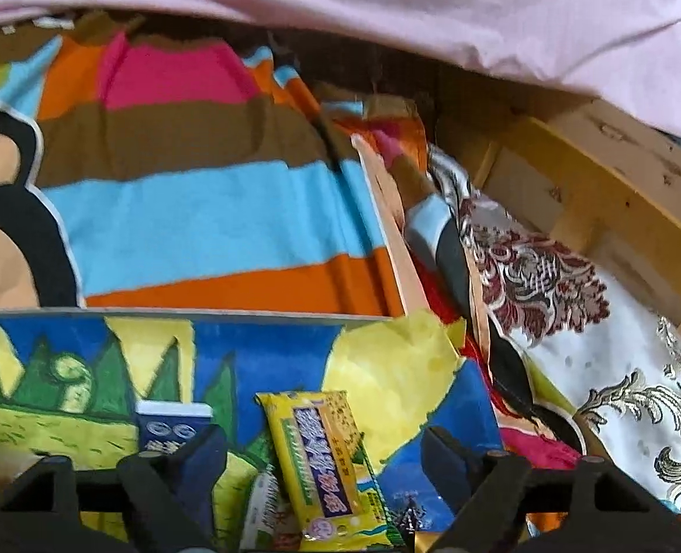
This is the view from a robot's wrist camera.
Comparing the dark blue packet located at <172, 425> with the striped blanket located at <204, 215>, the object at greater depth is the striped blanket.
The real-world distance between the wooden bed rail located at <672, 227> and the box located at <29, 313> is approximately 52.7 cm.
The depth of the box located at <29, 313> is 20.9 cm.
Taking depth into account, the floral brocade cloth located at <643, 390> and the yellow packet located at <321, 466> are 25.2 cm apart.
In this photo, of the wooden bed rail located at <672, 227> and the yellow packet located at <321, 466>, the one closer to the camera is the yellow packet.
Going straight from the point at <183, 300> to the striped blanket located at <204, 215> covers 6.4 cm.
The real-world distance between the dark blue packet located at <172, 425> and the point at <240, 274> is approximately 12.3 cm.
